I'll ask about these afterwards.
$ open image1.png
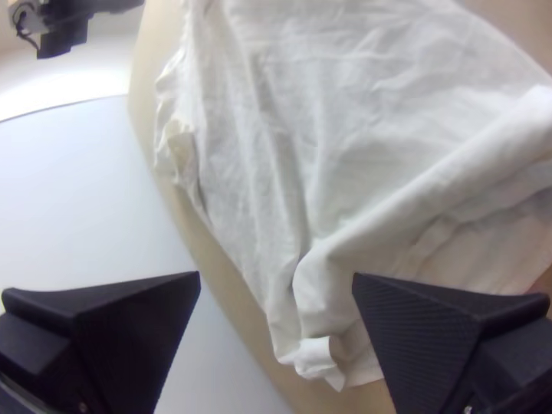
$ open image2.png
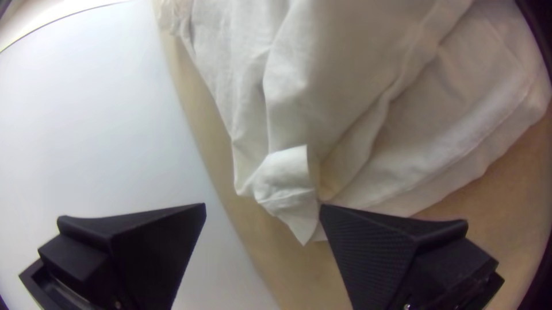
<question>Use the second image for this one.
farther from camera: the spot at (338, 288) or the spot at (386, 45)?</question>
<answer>The spot at (338, 288) is deeper.</answer>
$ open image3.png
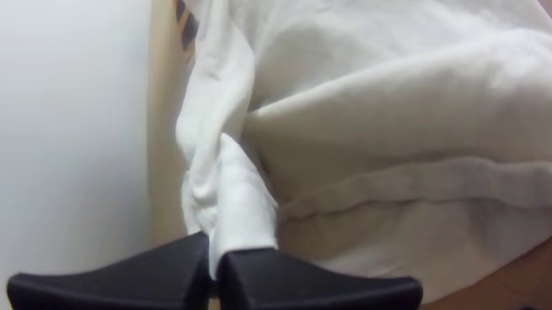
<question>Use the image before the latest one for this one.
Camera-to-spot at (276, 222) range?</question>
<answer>26.5 cm, roughly.</answer>
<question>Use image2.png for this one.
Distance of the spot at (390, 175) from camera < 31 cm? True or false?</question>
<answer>true</answer>
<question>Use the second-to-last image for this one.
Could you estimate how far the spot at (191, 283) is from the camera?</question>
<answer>Maybe 40.3 cm.</answer>
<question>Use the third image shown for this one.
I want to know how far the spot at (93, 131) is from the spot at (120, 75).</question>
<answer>Estimated: 18.5 cm.</answer>
